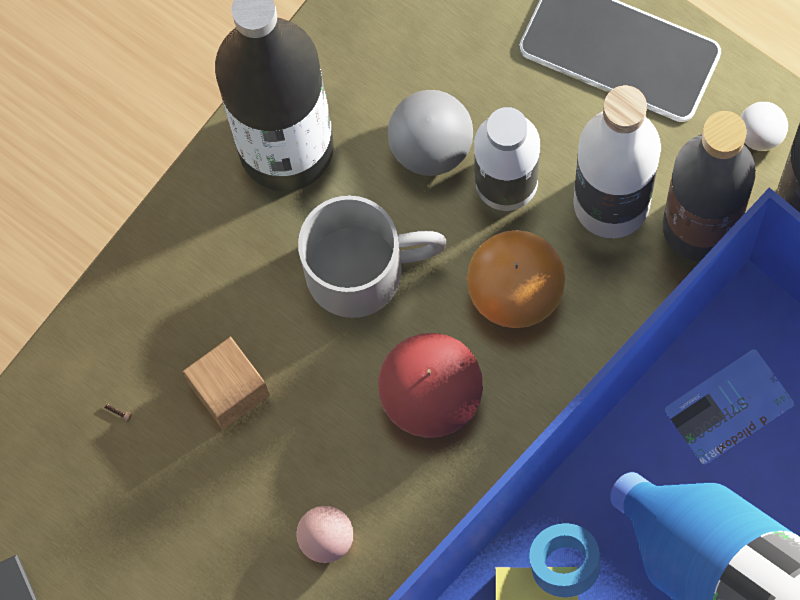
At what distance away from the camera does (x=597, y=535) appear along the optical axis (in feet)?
6.787

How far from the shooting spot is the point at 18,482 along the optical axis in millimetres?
2097

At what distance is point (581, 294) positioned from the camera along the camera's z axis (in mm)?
2121

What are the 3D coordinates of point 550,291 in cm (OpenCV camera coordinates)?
(11.4, -0.6, 206.3)

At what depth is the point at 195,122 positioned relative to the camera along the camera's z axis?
9.696 feet

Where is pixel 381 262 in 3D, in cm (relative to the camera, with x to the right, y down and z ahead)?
(-1.4, -2.9, 212.8)

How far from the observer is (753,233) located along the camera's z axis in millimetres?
2029

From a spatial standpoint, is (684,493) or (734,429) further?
(734,429)

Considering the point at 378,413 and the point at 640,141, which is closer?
the point at 640,141

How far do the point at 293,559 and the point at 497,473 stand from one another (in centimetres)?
16.9

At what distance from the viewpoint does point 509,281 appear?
205.5 cm

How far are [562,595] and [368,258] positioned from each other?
1.020 ft

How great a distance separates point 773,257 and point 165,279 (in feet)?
1.547

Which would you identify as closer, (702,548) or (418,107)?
(702,548)

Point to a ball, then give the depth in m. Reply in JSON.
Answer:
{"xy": [430, 132], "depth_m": 2.090}

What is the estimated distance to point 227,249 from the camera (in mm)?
2140

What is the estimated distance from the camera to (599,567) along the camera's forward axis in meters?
2.021

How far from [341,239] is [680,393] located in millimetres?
290
